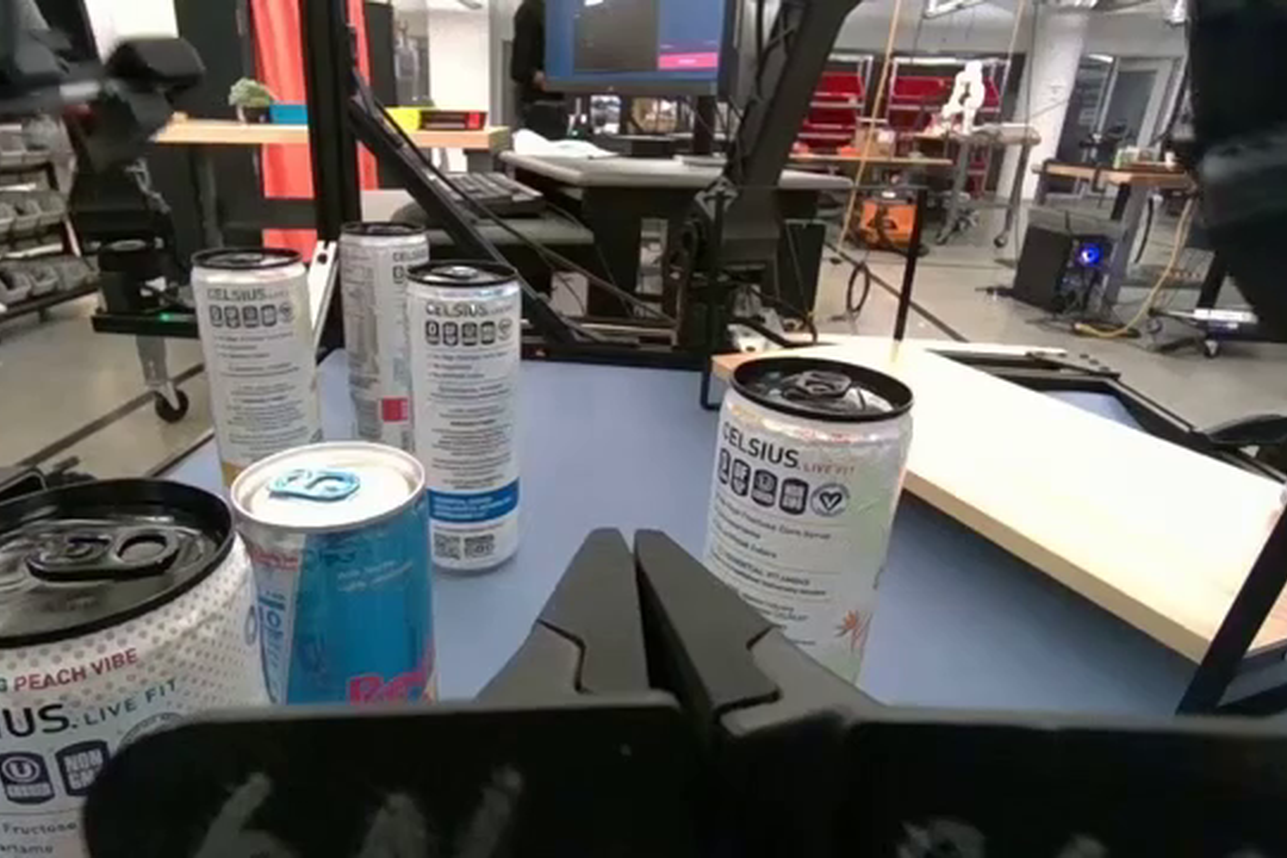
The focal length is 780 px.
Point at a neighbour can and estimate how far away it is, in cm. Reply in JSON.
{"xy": [463, 294], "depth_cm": 35.8}
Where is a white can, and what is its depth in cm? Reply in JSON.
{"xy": [251, 282], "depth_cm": 39.7}
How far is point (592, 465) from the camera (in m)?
0.587
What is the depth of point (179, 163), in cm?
331.7
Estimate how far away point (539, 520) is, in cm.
50.0
